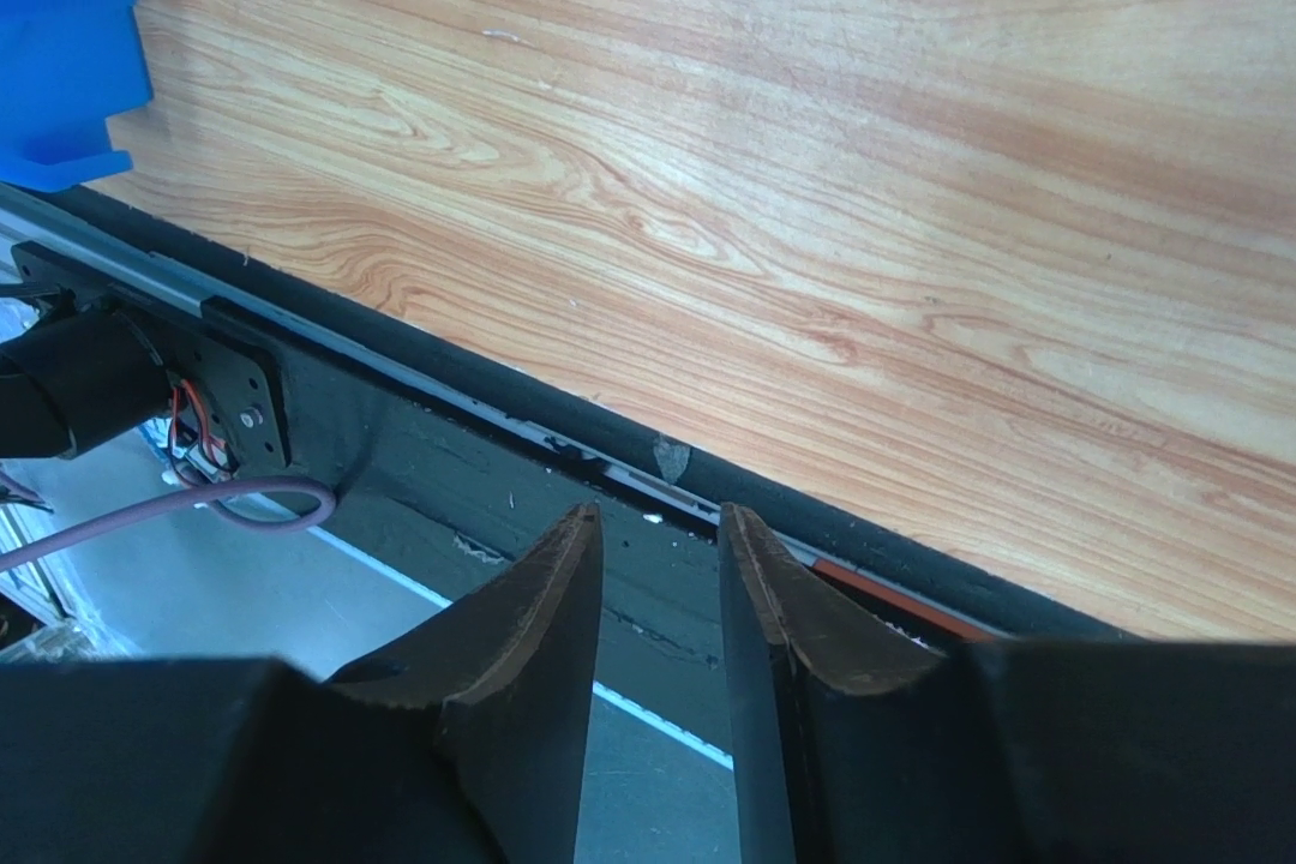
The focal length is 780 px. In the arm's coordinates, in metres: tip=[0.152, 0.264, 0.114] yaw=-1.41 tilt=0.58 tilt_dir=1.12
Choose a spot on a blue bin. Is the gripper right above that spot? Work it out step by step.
Blue bin: pixel (22, 67)
Spot straight below the gripper: (826, 320)
Gap right in the picture ≈ -0.283 m
Gap up in the picture ≈ 0.062 m
Picture right, in the arm's axes = (cos(yaw), sin(yaw)) = (cos(-1.41), sin(-1.41)) = (0.160, -0.987)
Picture up, in the arm's axes = (-sin(yaw), cos(yaw)) = (0.987, 0.160)
Move = gap right · picture right + gap up · picture up = -0.283 · (0.160, -0.987) + 0.062 · (0.987, 0.160) = (0.016, 0.289) m
Target = tip + move = (0.152, 0.264) + (0.016, 0.289) = (0.168, 0.553) m
Length of the move = √(0.016² + 0.289²) = 0.289 m
Lined up (within 0.02 m)? 0.289 ≥ 0.02, so no
